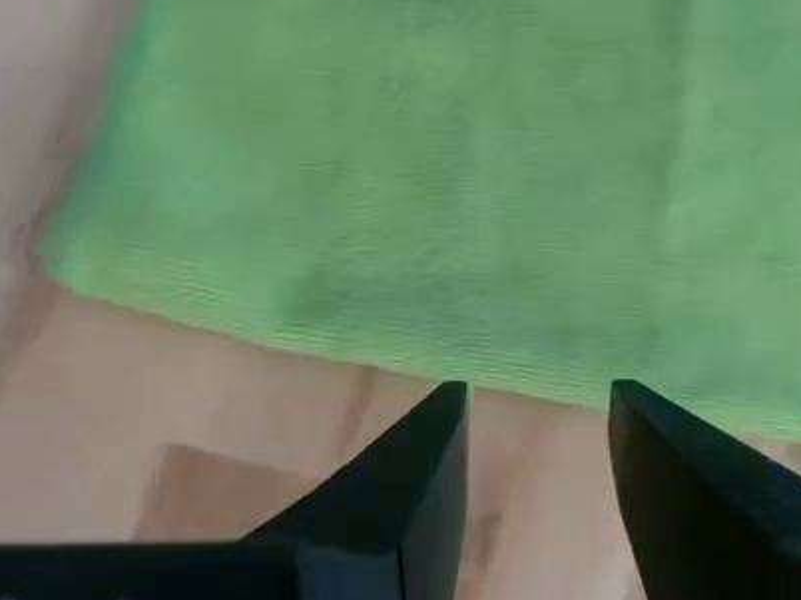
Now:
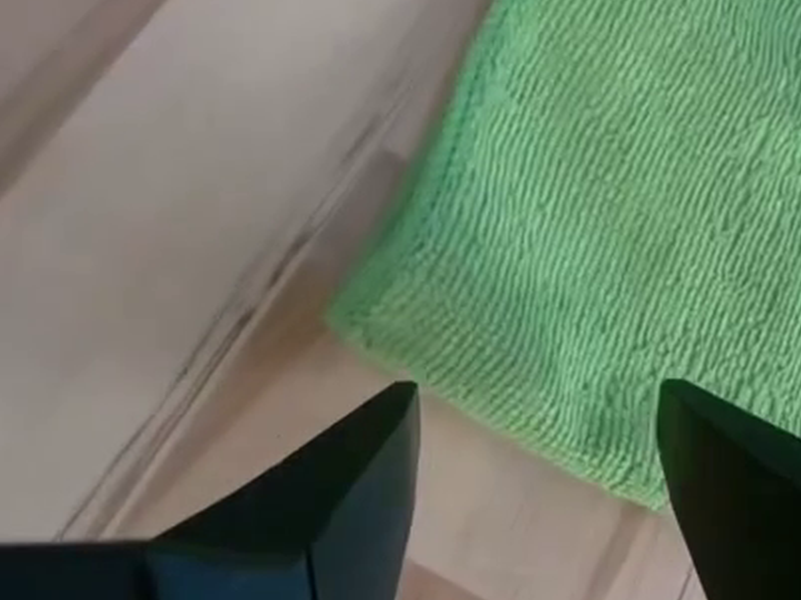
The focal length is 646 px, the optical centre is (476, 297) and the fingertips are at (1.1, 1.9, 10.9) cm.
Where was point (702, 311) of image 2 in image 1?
[383, 206]
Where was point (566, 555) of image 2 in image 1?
[316, 413]
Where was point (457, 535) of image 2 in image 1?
[213, 418]
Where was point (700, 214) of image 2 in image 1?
[362, 129]
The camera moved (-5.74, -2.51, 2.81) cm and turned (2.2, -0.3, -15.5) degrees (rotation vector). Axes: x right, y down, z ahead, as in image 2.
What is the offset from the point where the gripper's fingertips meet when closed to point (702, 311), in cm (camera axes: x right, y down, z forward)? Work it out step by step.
Match in image 1: (383, 206)
Lens distortion: small
Without the rotation = (383, 206) rotated by (-2.2, 0.3, 15.5) degrees = (411, 210)
Shift in x = 411 - 702 = -291 px
Pixels from centre = 411 - 476 = -65 px
Depth = (focal length * move right - pixels from centre * move ahead) / shift = (646 * (-5.74) - (-65) * 2.81) / (-291) = (-3708.04 - (-182.65)) / (-291) = -3525.39 / (-291) = 12.1 cm
Right of the camera = (x - centre x) * depth / focal length = (702 - 476) * 12.1 / 646 = 4.2 cm
Down from the camera = (y - centre y) * depth / focal length = (311 - 297) * 12.1 / 646 = 0.3 cm
From the fingertips = (right, down, depth) - fingertips = (4.2, 0.3, 12.1) - (1.1, 1.9, 10.9) = (3.1, -1.6, 1.2) cm
Would the fingertips close on that exact spot? no
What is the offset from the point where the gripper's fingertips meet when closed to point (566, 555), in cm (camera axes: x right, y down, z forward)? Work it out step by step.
Match in image 1: (316, 413)
Lens distortion: small
Without the rotation = (316, 413) rotated by (-2.2, 0.3, 15.5) degrees = (290, 391)
Shift in x = 290 - 566 = -276 px
Pixels from centre = 290 - 476 = -186 px
Depth = (focal length * move right - pixels from centre * move ahead) / shift = (646 * (-5.74) - (-186) * 2.81) / (-276) = (-3708.04 - (-522.66)) / (-276) = -3185.38 / (-276) = 11.5 cm
Right of the camera = (x - centre x) * depth / focal length = (566 - 476) * 11.5 / 646 = 1.6 cm
Down from the camera = (y - centre y) * depth / focal length = (555 - 297) * 11.5 / 646 = 4.6 cm
From the fingertips = (right, down, depth) - fingertips = (1.6, 4.6, 11.5) - (1.1, 1.9, 10.9) = (0.5, 2.7, 0.6) cm
Would the fingertips close on that exact spot? no
